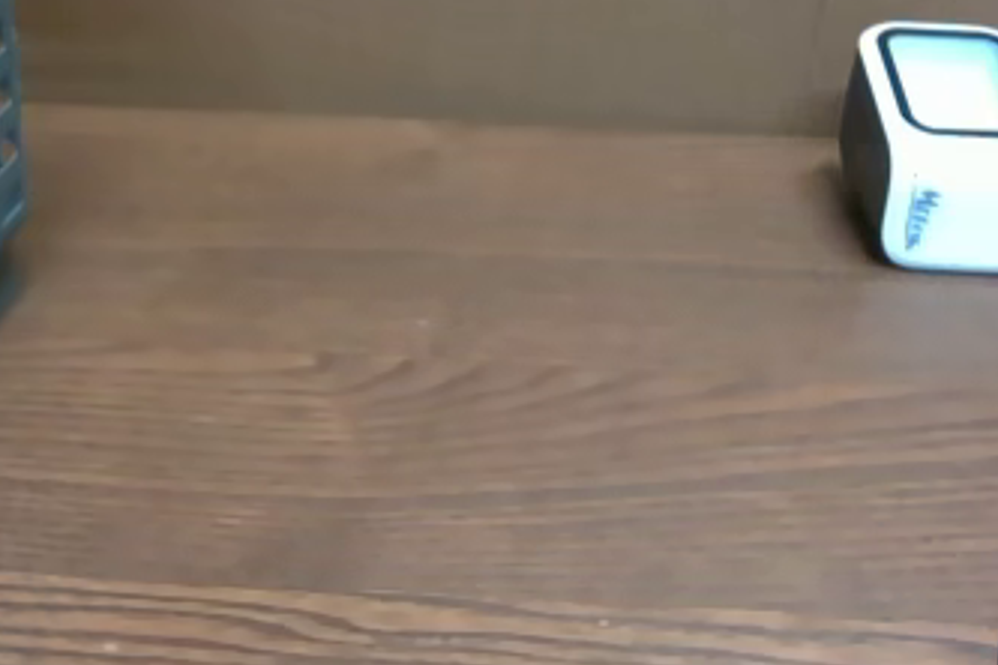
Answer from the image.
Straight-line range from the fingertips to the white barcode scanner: 431 mm.
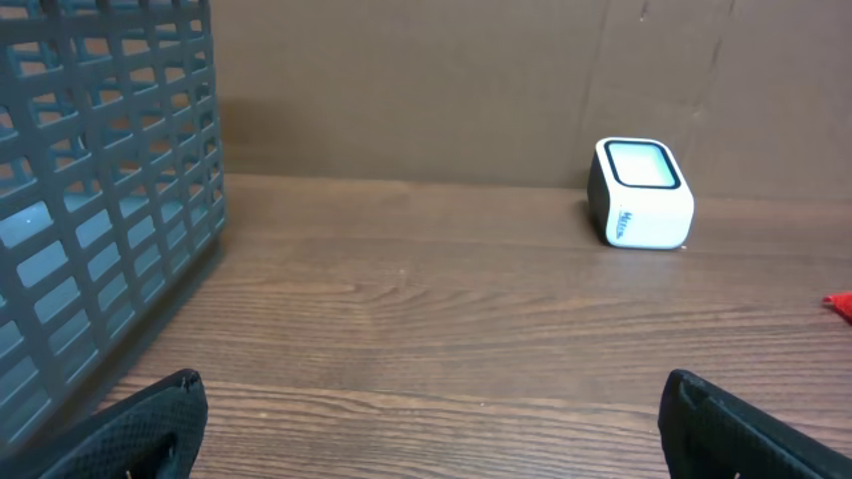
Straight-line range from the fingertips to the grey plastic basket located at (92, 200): 240 mm.
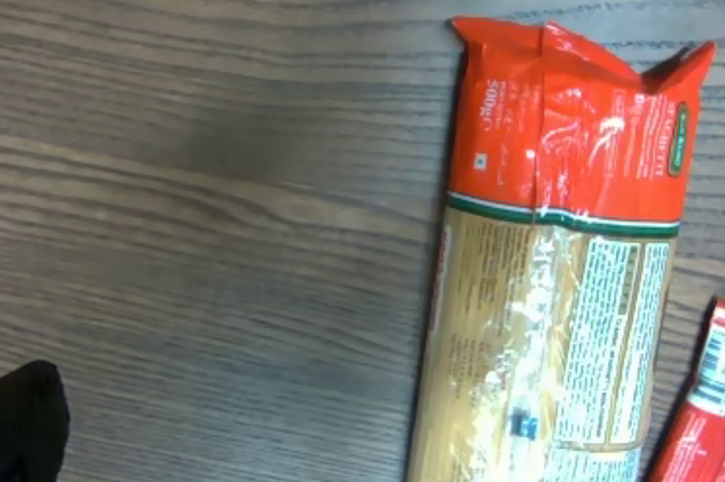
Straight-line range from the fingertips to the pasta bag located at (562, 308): 133 mm.
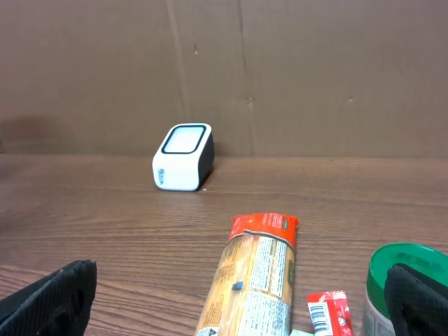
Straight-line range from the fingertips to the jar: 196 mm.
